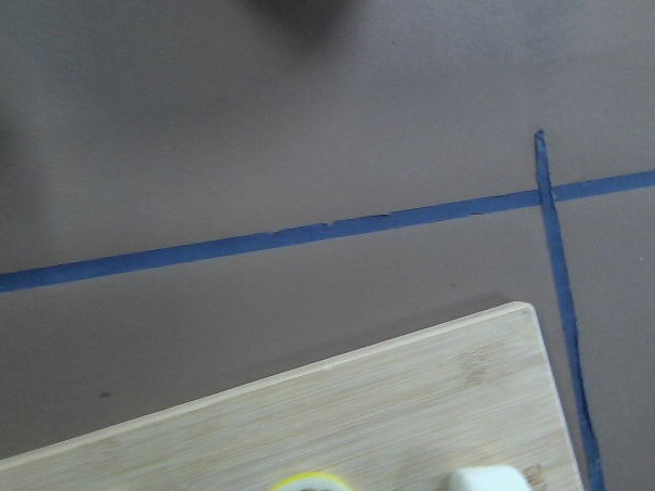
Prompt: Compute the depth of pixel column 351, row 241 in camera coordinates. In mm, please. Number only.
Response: 304

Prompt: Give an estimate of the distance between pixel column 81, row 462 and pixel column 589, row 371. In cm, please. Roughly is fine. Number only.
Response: 30

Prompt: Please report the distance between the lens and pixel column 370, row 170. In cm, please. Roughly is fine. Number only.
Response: 31

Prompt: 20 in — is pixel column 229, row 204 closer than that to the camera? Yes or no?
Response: yes

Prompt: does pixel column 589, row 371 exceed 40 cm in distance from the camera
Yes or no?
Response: no

